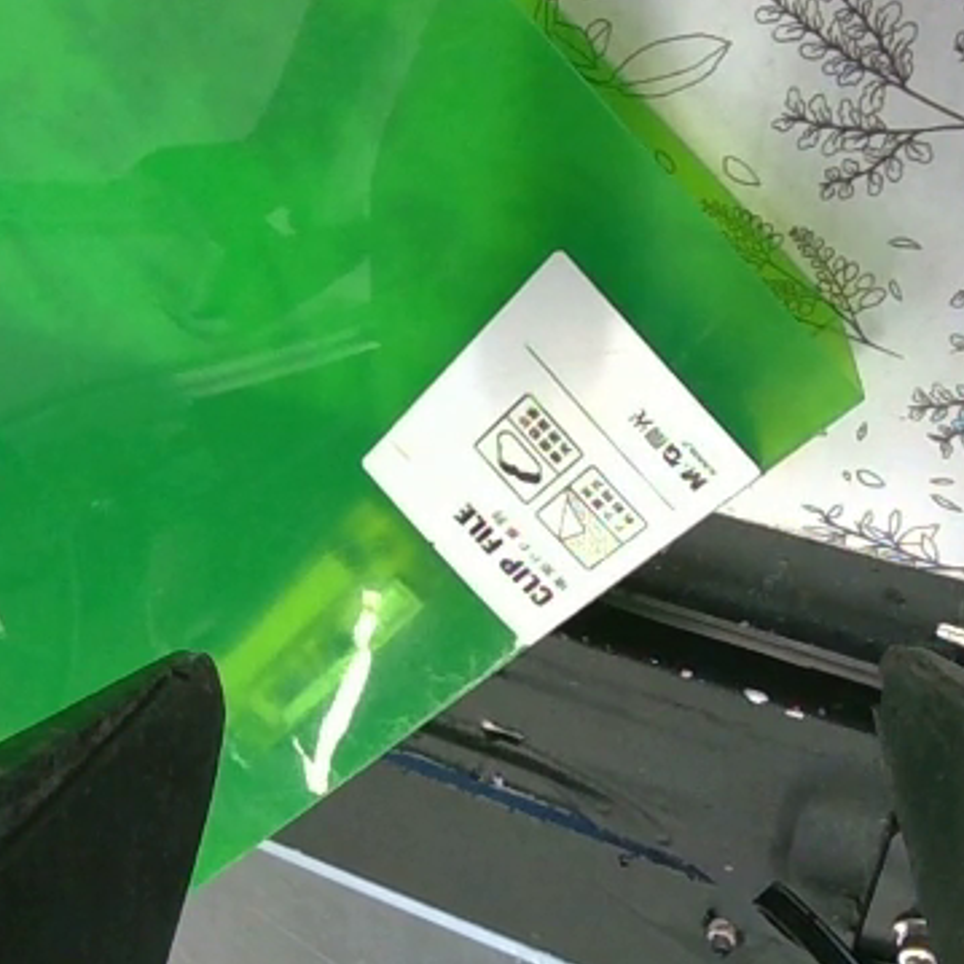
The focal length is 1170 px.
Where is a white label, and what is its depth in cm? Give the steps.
Position in the image: (554, 463)
Opposite edges: (459, 356), (642, 559)
Size in the image = √((642 − 459)² + (559 − 356)²) = 273 px
Actual size ≈ 5.2 cm
Depth = focal length × actual size / size in the image = 1170 × 5.2 / 273 = 22.3 cm
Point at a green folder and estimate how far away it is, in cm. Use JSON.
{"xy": [135, 149], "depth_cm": 24.1}
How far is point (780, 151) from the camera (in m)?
0.188
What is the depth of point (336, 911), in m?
0.371
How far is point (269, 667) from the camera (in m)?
0.296
